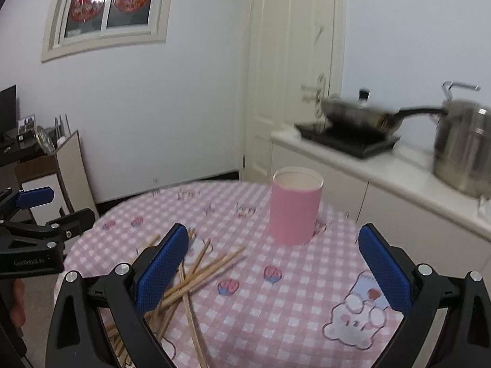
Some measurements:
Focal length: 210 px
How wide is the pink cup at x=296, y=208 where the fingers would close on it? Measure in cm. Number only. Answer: 7.6
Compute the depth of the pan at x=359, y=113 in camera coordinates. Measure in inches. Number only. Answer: 22.7
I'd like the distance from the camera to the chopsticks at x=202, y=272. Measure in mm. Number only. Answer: 252
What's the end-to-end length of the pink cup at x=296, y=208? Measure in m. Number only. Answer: 0.132
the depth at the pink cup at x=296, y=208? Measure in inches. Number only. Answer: 11.8
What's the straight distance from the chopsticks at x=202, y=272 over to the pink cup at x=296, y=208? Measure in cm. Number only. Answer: 16.2
